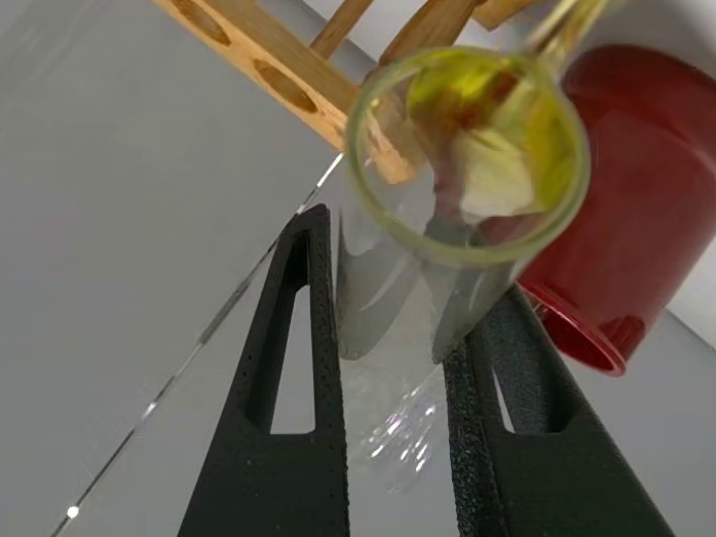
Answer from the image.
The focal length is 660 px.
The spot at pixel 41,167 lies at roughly 0.37 meters from the camera.
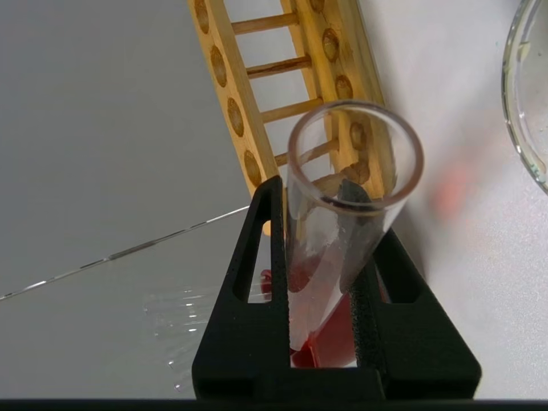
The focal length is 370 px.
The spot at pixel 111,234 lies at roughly 0.38 meters from the camera.
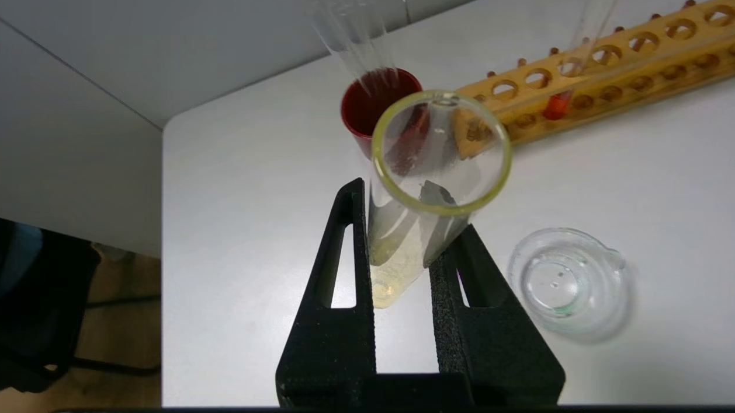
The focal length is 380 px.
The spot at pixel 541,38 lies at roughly 0.44 meters from the camera.
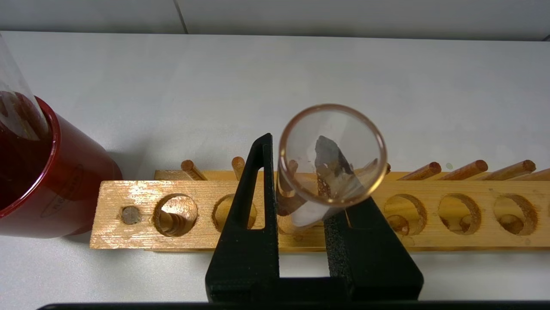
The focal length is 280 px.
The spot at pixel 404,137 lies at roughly 0.25 meters from the camera.
